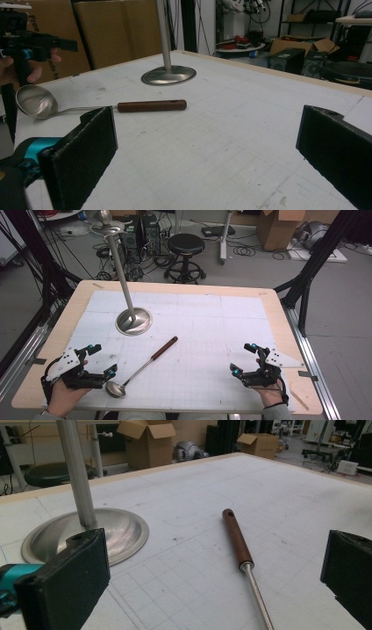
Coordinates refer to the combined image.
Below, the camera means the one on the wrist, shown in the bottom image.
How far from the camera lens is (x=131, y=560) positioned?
25.3 cm

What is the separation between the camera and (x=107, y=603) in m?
0.200

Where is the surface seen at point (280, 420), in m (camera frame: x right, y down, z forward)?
(1.978, -2.205, 4.641)

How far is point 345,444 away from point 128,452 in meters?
3.985

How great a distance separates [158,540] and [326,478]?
500 millimetres

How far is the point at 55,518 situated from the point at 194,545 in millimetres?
200

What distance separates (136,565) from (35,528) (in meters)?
0.153

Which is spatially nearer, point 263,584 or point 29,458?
point 263,584

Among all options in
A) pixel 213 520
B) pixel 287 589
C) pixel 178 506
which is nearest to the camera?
pixel 287 589

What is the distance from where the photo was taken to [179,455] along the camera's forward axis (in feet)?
8.882

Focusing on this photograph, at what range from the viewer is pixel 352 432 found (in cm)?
388.7

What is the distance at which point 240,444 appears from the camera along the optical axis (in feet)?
10.583

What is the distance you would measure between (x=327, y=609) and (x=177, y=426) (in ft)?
10.291

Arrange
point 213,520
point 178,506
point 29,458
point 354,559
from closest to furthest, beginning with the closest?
point 354,559, point 213,520, point 178,506, point 29,458

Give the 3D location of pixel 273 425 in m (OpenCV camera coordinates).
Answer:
(1.775, -2.014, 4.465)

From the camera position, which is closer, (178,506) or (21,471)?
(178,506)

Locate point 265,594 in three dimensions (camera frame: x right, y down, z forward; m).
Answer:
(0.078, 0.068, 0.216)

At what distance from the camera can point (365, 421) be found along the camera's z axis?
11.087 ft

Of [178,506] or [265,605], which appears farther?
[178,506]

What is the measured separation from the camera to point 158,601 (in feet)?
0.671

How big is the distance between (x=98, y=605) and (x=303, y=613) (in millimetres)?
184

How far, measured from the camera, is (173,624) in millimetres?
185

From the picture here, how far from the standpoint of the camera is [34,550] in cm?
25.1
